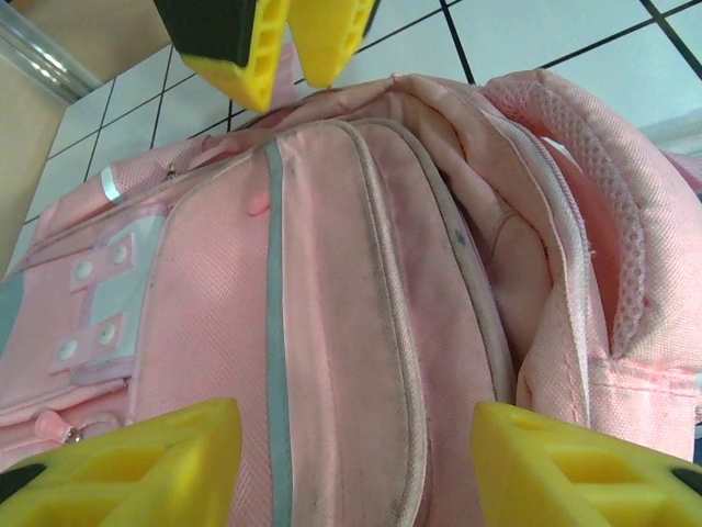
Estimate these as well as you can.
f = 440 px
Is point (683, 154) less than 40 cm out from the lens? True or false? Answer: true
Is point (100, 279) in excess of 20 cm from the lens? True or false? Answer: true
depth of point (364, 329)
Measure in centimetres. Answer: 15.8 cm
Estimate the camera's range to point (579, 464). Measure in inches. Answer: 2.8 in
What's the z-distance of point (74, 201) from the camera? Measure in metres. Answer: 0.354 m
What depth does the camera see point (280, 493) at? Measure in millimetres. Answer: 150 mm
